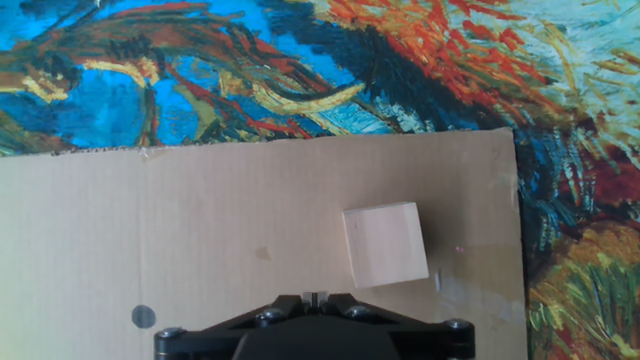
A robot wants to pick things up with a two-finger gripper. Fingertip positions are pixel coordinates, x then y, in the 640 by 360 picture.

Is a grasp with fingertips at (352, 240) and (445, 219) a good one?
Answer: No

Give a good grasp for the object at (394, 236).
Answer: [[334, 250], [427, 234]]

